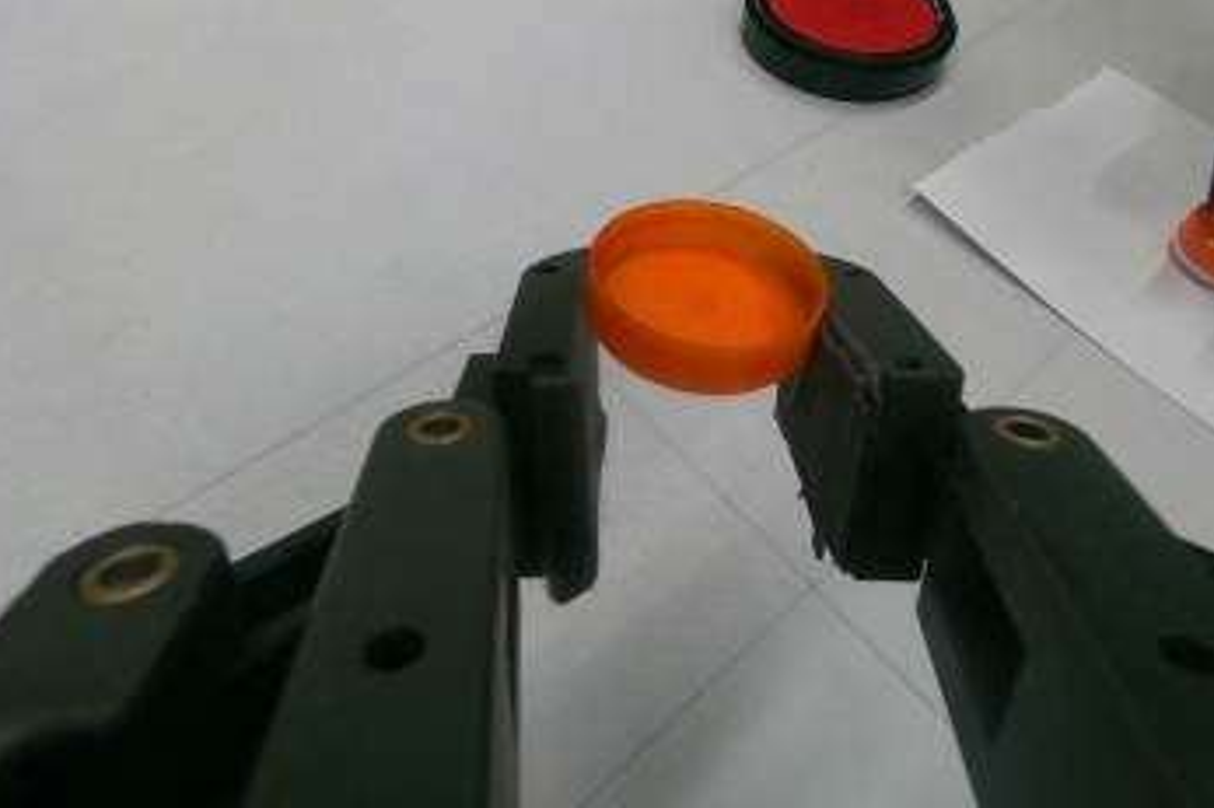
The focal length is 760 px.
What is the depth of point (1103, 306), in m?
0.195
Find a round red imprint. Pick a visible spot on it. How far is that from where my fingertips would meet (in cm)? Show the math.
Where the fingertips would meet: pixel (674, 355), depth ~ 10.8 cm
Round red imprint: pixel (848, 8), depth ~ 24.5 cm
Ahead = object depth - fingertip depth = 24.5 - 10.8 = 13.7 cm
Right of the fingertips ~ 6.3 cm
Down from the fingertips ~ -11.9 cm
Distance = sqrt(ahead**2 + right**2 + down**2) = sqrt(13.7**2 + 6.3**2 + (-11.9)**2) = 19.2 cm
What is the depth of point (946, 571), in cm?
8.0
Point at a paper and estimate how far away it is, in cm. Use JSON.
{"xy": [1068, 190], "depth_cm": 21.9}
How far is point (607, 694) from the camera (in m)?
0.135
